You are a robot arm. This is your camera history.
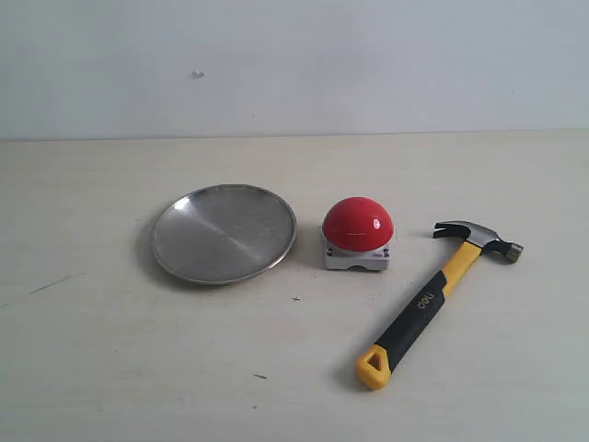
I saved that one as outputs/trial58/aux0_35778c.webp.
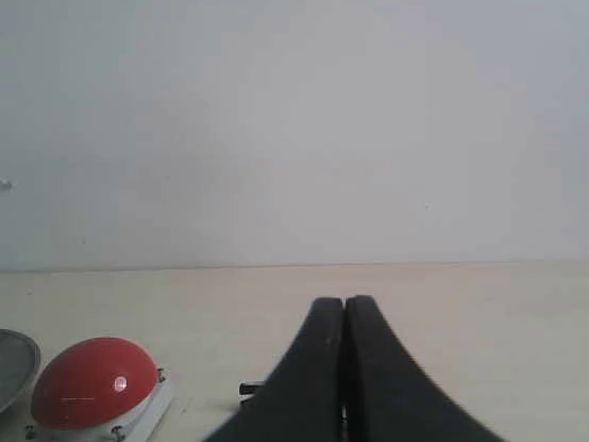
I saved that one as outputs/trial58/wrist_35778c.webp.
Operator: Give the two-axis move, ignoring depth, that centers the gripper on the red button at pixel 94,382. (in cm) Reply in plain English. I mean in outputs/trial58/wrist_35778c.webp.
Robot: You'd go 18.0 centimetres left and 19.8 centimetres down.
